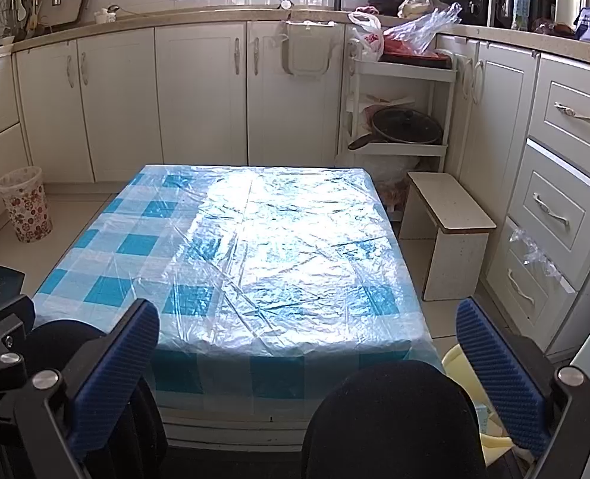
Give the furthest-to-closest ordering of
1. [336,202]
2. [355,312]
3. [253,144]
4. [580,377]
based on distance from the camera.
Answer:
[253,144] → [336,202] → [355,312] → [580,377]

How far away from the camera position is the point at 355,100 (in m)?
1.102

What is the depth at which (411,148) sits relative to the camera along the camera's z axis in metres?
1.181

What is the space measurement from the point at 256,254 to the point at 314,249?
0.271ft

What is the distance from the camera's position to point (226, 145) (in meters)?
1.415

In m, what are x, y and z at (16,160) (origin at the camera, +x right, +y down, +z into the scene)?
(-1.279, -0.317, 1.287)

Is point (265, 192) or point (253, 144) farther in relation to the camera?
point (253, 144)

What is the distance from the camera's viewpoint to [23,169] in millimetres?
1199

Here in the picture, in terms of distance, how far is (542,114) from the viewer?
659mm

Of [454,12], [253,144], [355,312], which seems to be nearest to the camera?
[355,312]

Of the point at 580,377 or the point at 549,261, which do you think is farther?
the point at 549,261

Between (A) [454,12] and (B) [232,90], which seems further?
(B) [232,90]

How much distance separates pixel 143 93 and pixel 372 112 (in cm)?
90.0

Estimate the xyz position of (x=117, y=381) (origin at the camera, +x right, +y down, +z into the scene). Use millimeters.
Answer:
(-48, 40, 85)

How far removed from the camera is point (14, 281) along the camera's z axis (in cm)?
98.5

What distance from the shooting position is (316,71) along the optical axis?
1165mm

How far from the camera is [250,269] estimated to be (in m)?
0.478

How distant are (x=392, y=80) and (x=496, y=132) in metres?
0.524

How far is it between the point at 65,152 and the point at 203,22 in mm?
859

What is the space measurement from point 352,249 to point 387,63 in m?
0.791

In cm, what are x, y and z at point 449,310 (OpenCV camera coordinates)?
(44.5, 21.4, 98.2)

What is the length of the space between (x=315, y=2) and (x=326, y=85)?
653 millimetres

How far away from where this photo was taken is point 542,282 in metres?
0.696
